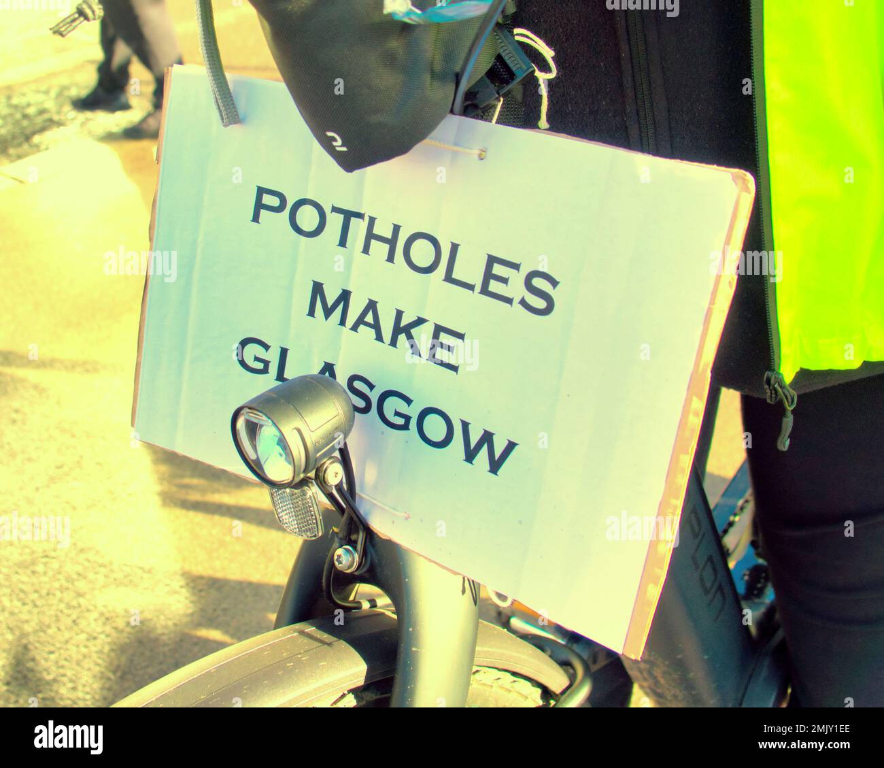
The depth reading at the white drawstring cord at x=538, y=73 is 104 centimetres.
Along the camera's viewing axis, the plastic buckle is 104 centimetres out.
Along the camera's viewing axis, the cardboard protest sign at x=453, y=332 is 102 centimetres out.
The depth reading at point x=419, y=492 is 105 centimetres.
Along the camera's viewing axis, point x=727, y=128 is 107 centimetres out.
